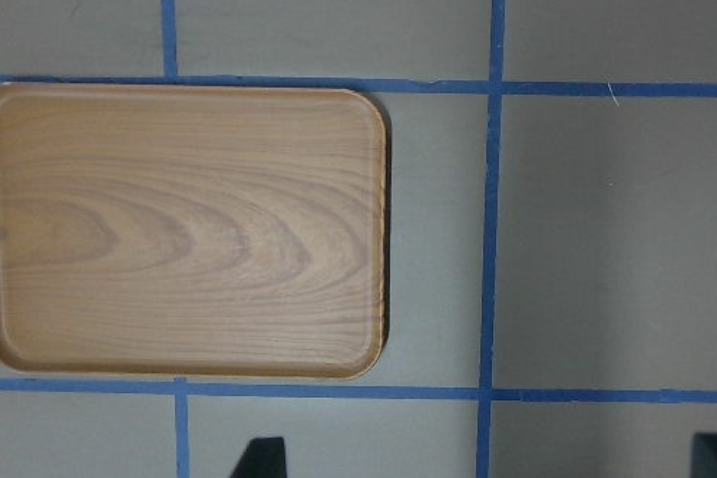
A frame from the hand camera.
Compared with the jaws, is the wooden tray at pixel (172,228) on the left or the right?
Left
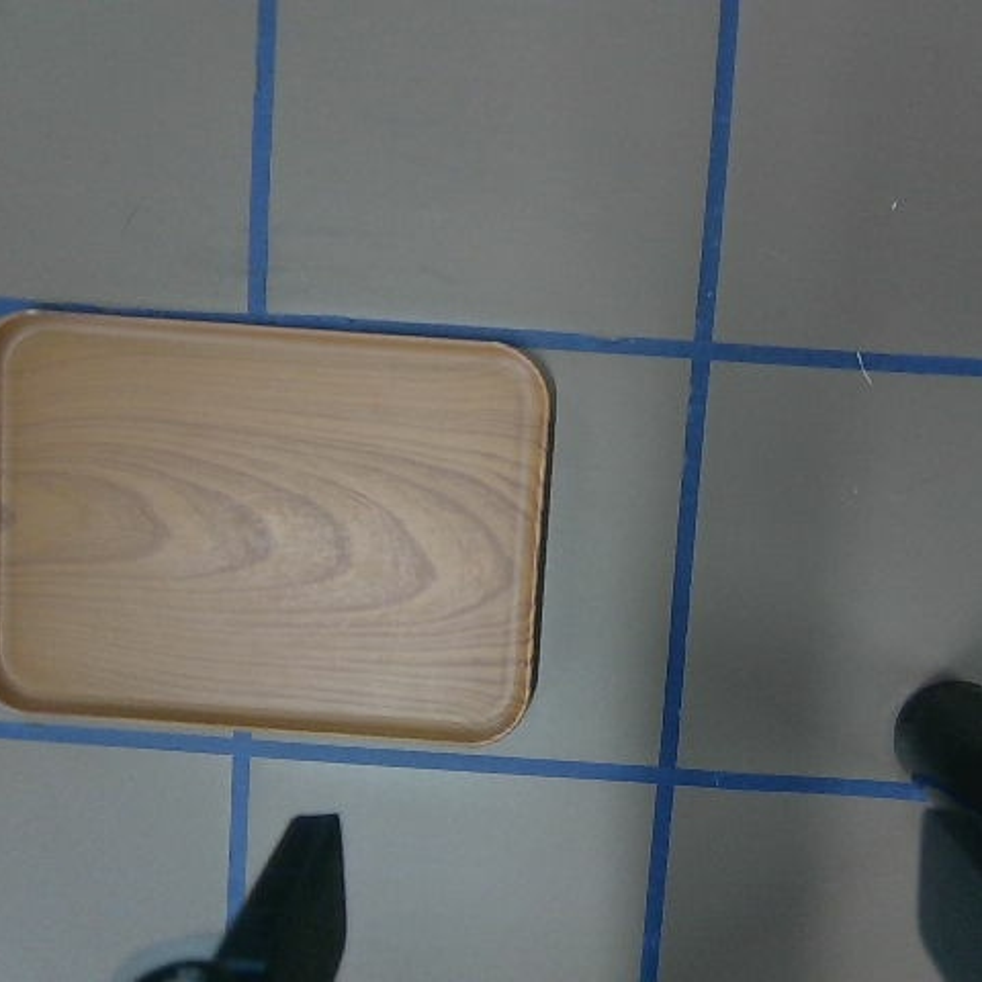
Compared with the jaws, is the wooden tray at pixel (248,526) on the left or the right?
Left
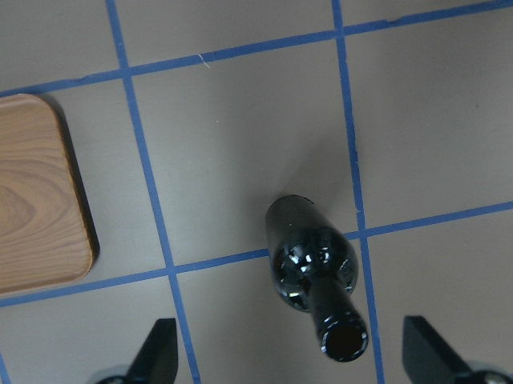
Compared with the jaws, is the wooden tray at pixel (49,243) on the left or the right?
Left
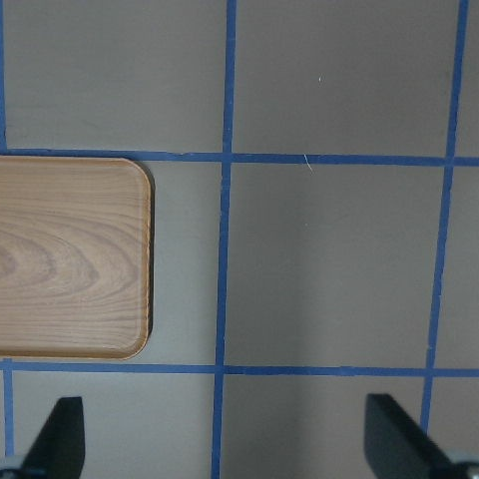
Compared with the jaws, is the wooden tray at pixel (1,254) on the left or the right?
Left
